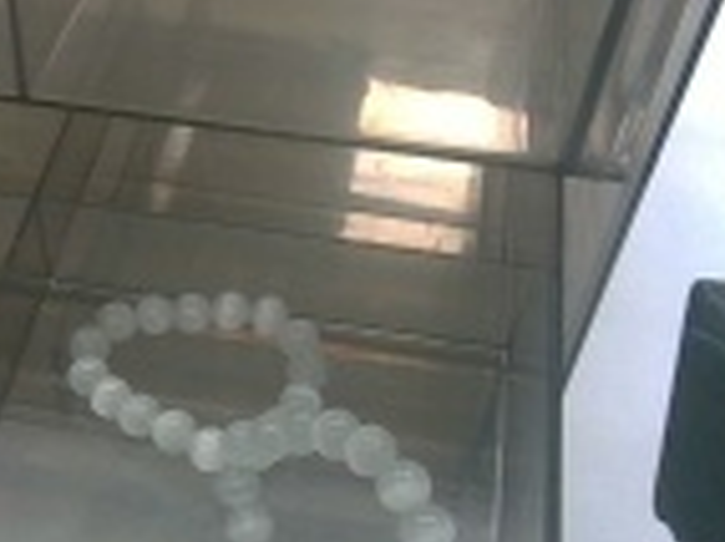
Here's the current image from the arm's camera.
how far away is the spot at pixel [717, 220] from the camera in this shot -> 265 millimetres
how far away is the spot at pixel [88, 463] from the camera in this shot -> 197 millimetres
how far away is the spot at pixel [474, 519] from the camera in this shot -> 199 millimetres
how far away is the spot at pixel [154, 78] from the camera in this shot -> 144 millimetres
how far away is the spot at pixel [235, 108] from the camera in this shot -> 146 millimetres
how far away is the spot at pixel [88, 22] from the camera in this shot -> 139 millimetres
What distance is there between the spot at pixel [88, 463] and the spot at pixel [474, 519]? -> 70 millimetres
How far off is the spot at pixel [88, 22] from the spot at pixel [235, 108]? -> 22 millimetres
